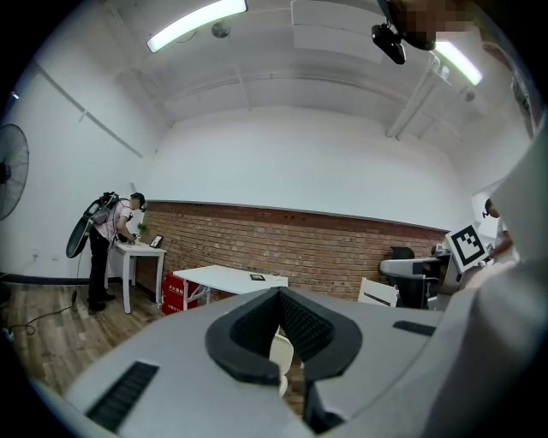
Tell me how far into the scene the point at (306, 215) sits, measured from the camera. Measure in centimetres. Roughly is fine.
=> 135 centimetres
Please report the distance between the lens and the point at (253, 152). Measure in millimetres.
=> 1420 millimetres
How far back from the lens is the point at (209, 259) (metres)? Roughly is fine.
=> 1.33 metres
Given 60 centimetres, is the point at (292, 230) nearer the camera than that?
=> no
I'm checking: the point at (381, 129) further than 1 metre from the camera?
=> yes
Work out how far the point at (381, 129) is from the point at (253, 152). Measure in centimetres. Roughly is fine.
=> 192 centimetres
